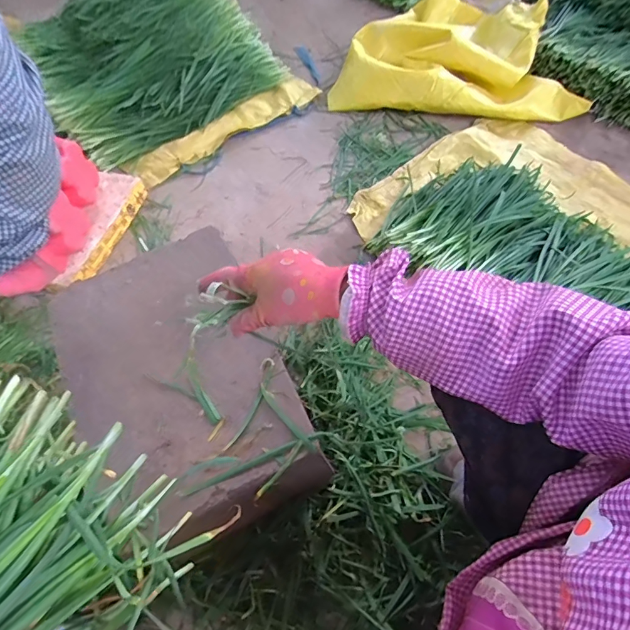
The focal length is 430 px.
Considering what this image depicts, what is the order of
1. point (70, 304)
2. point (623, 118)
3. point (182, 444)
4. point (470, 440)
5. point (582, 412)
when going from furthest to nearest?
point (623, 118)
point (70, 304)
point (182, 444)
point (470, 440)
point (582, 412)

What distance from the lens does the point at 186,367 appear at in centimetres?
61.0

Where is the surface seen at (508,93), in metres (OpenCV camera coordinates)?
(0.529, -0.594, 1.169)

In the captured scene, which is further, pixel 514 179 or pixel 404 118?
pixel 404 118

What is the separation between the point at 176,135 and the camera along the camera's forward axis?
1205 millimetres

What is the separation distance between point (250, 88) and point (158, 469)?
1.092 m

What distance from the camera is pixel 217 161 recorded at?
3.834 feet

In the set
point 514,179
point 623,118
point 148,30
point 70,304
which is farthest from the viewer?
point 148,30

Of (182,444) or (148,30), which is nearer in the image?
(182,444)

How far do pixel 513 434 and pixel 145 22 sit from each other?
137.3 centimetres

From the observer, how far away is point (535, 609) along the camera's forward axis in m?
0.280

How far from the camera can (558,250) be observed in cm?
78.4

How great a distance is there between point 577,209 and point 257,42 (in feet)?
3.174

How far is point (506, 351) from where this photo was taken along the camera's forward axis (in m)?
0.348

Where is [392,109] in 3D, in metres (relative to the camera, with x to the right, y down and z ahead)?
(0.213, -0.543, 1.184)

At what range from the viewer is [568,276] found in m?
0.728

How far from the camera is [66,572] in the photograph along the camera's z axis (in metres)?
0.285

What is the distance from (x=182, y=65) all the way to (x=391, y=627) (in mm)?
1319

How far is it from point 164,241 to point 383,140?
60.2 cm

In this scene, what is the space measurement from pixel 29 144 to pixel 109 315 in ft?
1.152

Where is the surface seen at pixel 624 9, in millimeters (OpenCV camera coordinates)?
(825, -806, 1138)

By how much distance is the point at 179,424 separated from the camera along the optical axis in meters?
0.576

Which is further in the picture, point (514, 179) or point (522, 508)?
point (514, 179)
